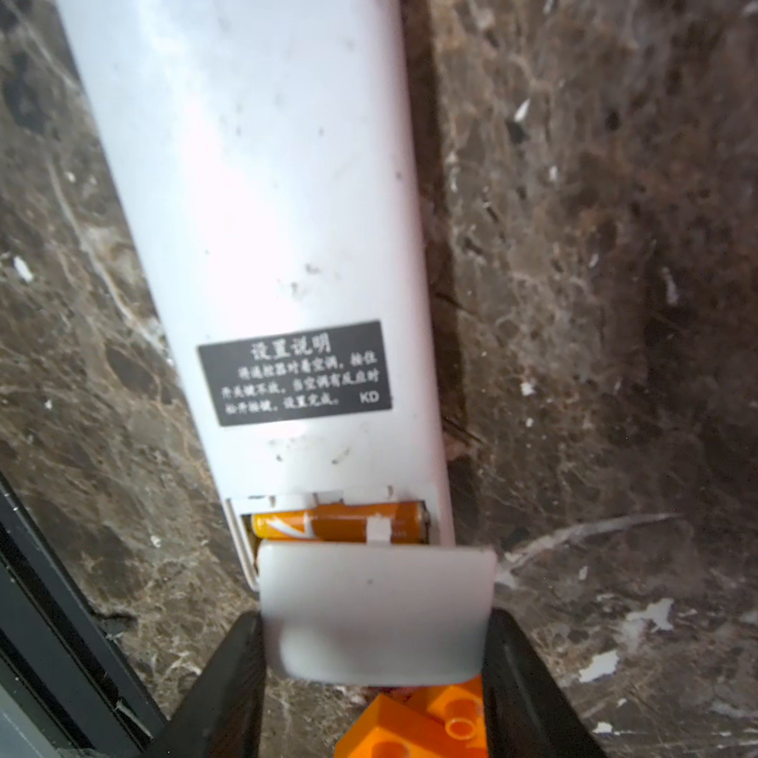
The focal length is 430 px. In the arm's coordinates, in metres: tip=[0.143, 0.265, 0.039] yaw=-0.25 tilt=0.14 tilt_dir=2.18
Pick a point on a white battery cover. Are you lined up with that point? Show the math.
White battery cover: pixel (374, 610)
Spot straight below the gripper: (364, 637)
Offset right in the picture ≈ 0.002 m
Offset up in the picture ≈ 0.011 m
Picture right, in the arm's axes = (cos(yaw), sin(yaw)) = (cos(-0.25), sin(-0.25)) = (0.969, -0.247)
Picture up, in the arm's axes = (-sin(yaw), cos(yaw)) = (0.247, 0.969)
Move = offset right × picture right + offset up × picture up = 0.002 × (0.969, -0.247) + 0.011 × (0.247, 0.969) = (0.005, 0.010) m
Target = tip + move = (0.143, 0.265) + (0.005, 0.010) = (0.148, 0.275) m
Length of the move = √(0.005² + 0.010²) = 0.011 m
Lined up (within 0.02 m)? 0.011 < 0.02, so yes
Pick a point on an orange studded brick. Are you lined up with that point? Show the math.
Orange studded brick: pixel (423, 722)
Spot straight below the gripper: (364, 637)
Offset right in the picture ≈ 0.016 m
Offset up in the picture ≈ -0.054 m
Picture right, in the arm's axes = (cos(yaw), sin(yaw)) = (cos(-0.25), sin(-0.25)) = (0.969, -0.247)
Picture up, in the arm's axes = (-sin(yaw), cos(yaw)) = (0.247, 0.969)
Move = offset right × picture right + offset up × picture up = 0.016 × (0.969, -0.247) + (-0.054) × (0.247, 0.969) = (0.002, -0.056) m
Target = tip + move = (0.143, 0.265) + (0.002, -0.056) = (0.145, 0.209) m
Length of the move = √(0.002² + (-0.056)²) = 0.056 m
Lined up (within 0.02 m)? 0.056 ≥ 0.02, so no
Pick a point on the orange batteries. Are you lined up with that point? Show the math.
Orange batteries: pixel (338, 522)
Spot straight below the gripper: (364, 637)
Offset right in the picture ≈ -0.007 m
Offset up in the picture ≈ 0.021 m
Picture right, in the arm's axes = (cos(yaw), sin(yaw)) = (cos(-0.25), sin(-0.25)) = (0.969, -0.247)
Picture up, in the arm's axes = (-sin(yaw), cos(yaw)) = (0.247, 0.969)
Move = offset right × picture right + offset up × picture up = -0.007 × (0.969, -0.247) + 0.021 × (0.247, 0.969) = (-0.002, 0.022) m
Target = tip + move = (0.143, 0.265) + (-0.002, 0.022) = (0.141, 0.287) m
Length of the move = √((-0.002)² + 0.022²) = 0.022 m
Lined up (within 0.02 m)? 0.022 ≥ 0.02, so no
